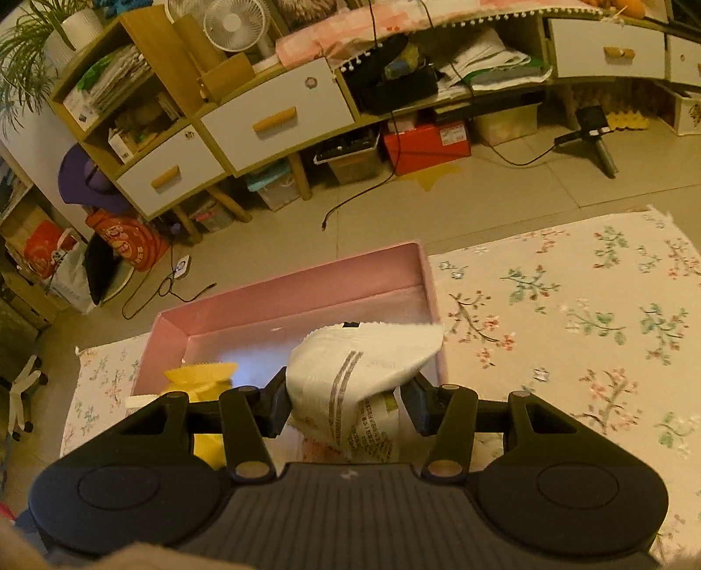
**Tell me which of the spot at (391,133) and the white pack @ (358,363) is more distant from the lens. Return JSON.**
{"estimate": "spot at (391,133)"}

**Tell me which of the spot at (527,197) and the spot at (285,263) is more distant from the lens. Return JSON.**
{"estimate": "spot at (285,263)"}

**Tell me which of the spot at (504,71) and the spot at (113,136) is more distant from the lens. Return JSON.**
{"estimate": "spot at (113,136)"}

**Tell me which of the spot at (214,101) and the spot at (111,355) is more distant from the lens. Return JSON.**
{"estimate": "spot at (214,101)"}

